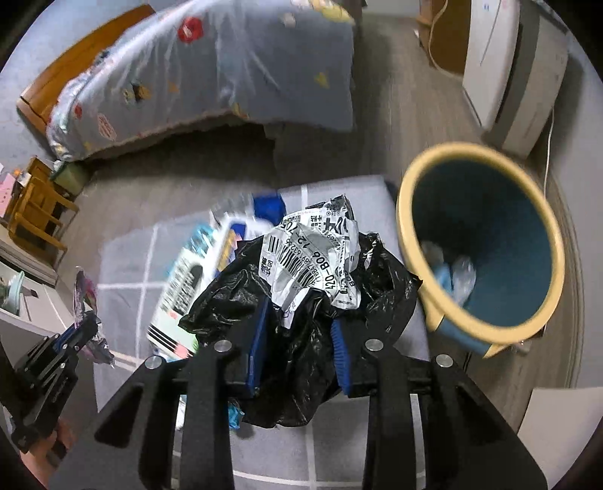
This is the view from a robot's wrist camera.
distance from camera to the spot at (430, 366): 0.06 meters.
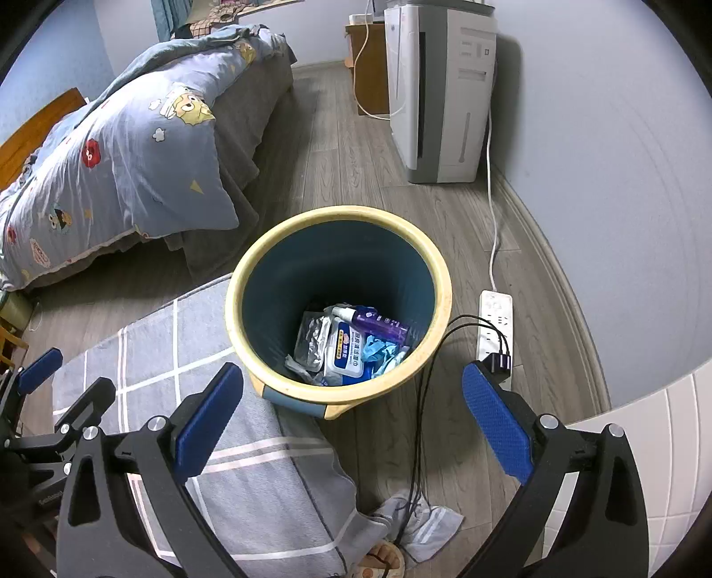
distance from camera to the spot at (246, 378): 0.28 meters.
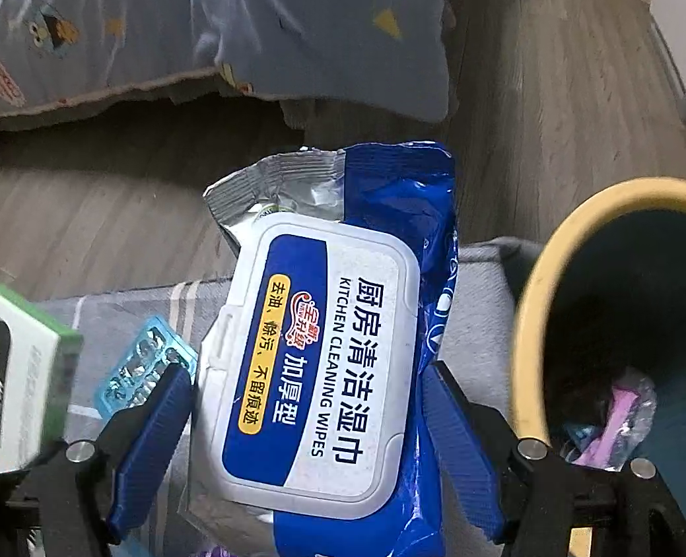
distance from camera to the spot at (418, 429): 0.11 meters.
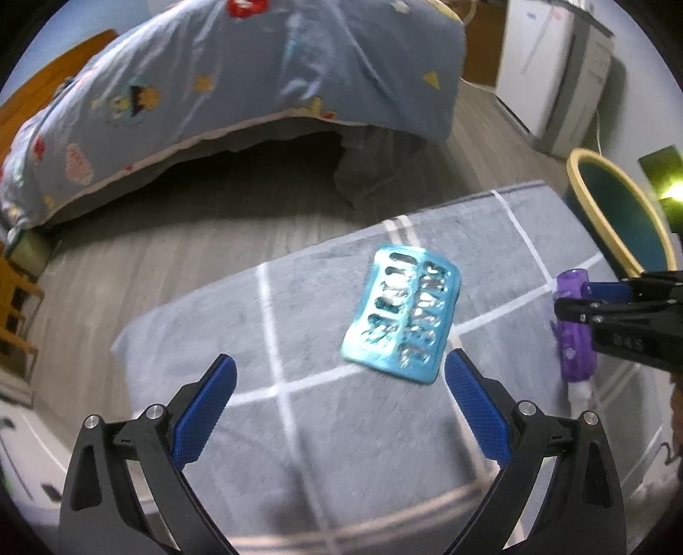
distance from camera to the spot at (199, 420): 0.07 meters.
